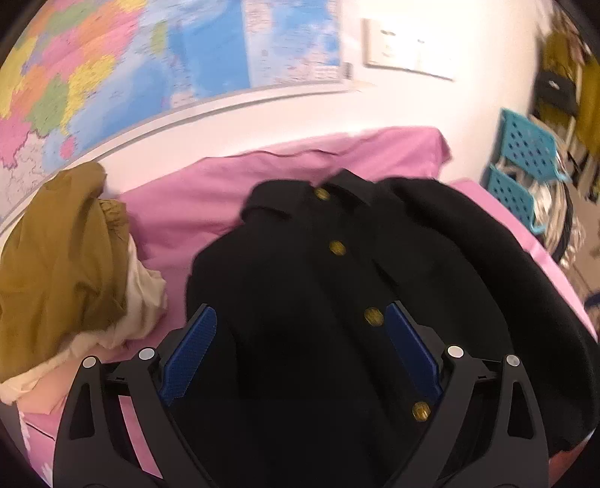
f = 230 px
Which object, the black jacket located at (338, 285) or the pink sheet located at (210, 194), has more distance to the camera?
the pink sheet
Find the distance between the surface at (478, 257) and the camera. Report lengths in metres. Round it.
approx. 0.20m
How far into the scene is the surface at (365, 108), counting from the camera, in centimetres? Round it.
approx. 33cm
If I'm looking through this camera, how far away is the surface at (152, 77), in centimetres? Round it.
approx. 18cm
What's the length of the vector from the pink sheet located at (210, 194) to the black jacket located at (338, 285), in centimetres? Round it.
approx. 22cm
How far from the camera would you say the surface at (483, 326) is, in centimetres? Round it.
approx. 15cm
